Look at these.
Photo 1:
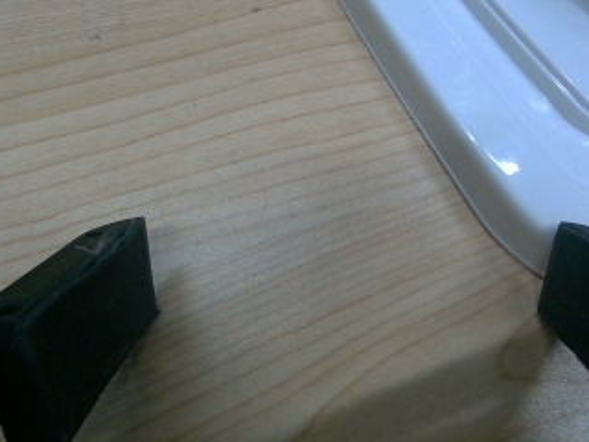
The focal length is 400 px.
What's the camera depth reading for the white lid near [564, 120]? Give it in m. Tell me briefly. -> 0.105 meters from the camera.
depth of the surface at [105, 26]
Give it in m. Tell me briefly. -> It's about 0.139 meters away.
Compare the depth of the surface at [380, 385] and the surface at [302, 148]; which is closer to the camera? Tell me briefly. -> It's the surface at [380, 385].
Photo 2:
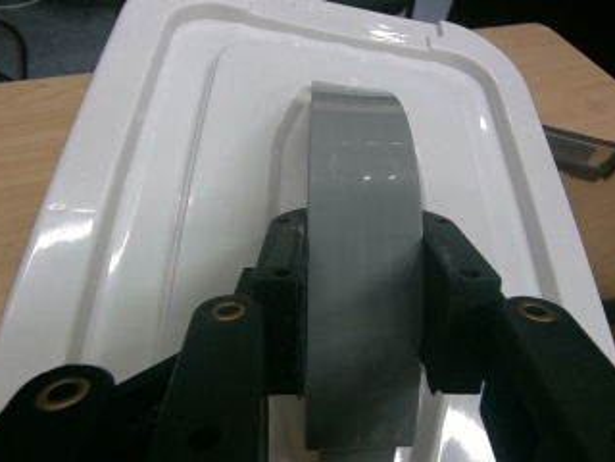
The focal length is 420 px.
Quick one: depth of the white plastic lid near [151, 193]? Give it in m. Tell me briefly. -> Estimated at 0.125 meters.
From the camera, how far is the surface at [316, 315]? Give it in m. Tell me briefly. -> I'd say 0.085 meters.
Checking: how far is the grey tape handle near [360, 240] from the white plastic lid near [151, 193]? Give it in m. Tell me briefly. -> The distance is about 0.070 meters.
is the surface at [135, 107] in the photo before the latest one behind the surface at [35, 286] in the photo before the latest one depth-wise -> yes
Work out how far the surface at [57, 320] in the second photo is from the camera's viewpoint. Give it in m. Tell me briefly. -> Somewhere near 0.095 meters.
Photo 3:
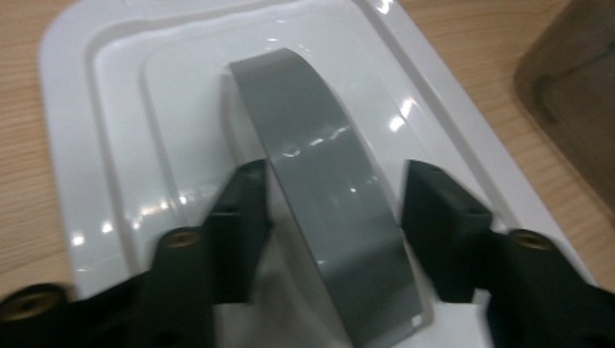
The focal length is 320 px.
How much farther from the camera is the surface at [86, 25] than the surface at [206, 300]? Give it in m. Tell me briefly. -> By about 0.094 meters.
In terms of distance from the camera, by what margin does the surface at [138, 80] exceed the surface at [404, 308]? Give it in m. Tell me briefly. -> The gap is 0.056 meters.
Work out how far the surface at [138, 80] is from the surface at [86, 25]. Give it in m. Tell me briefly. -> approx 0.041 meters
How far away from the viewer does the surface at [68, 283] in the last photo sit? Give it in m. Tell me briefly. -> It's roughly 0.107 meters from the lens.
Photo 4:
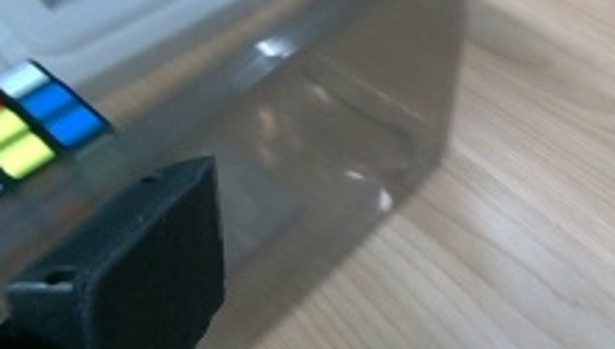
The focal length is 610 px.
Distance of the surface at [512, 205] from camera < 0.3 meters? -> yes
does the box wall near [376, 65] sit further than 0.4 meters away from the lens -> no
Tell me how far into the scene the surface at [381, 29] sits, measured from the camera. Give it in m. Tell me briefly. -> Around 0.186 meters.
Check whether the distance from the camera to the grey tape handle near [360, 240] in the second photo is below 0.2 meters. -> yes
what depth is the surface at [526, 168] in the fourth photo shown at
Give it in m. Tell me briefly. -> Its depth is about 0.253 meters.
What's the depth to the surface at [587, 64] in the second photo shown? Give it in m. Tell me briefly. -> The depth is 0.568 meters.
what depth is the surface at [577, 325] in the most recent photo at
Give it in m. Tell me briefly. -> About 0.207 meters from the camera.
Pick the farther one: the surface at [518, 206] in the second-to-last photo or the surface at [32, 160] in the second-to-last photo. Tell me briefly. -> Farther: the surface at [518, 206] in the second-to-last photo
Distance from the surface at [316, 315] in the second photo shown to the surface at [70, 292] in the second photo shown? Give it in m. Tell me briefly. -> Estimated: 0.058 meters.
